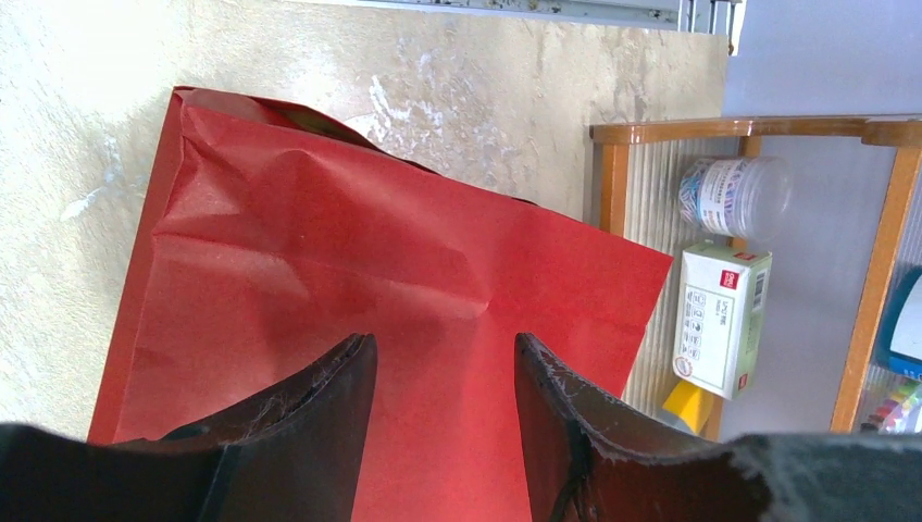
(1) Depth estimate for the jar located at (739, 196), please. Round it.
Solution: around 31 cm
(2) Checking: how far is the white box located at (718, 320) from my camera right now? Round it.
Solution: around 36 cm
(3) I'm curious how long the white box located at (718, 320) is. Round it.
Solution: around 12 cm
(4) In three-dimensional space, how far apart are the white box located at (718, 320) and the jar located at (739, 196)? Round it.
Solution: around 10 cm
